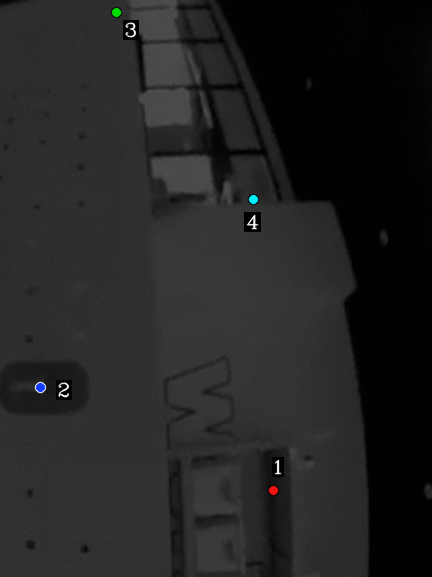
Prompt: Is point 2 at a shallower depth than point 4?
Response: yes

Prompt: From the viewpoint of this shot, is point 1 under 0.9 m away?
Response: no

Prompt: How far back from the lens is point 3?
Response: 0.29 m

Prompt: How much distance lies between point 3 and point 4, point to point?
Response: 3.67 m

